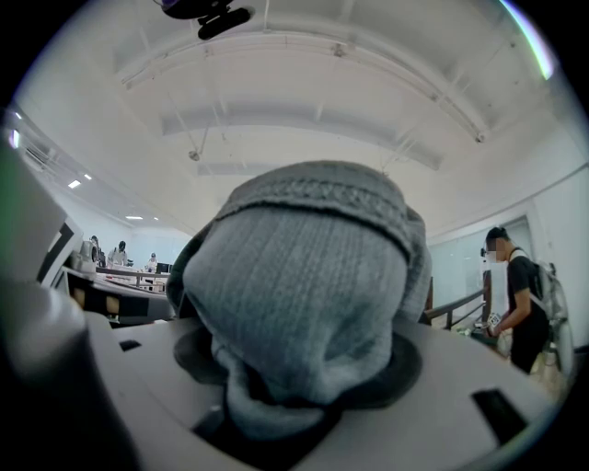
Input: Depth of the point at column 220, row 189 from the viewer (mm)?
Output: Close to 3813 mm.
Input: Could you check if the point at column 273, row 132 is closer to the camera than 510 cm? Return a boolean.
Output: true
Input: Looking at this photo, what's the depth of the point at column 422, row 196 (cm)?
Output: 269.6 cm, roughly.
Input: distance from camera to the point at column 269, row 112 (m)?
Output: The depth is 1.739 m.
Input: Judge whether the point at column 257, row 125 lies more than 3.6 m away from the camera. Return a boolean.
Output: false
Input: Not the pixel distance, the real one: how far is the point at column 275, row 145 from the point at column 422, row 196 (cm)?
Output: That's roughly 368.6 cm.
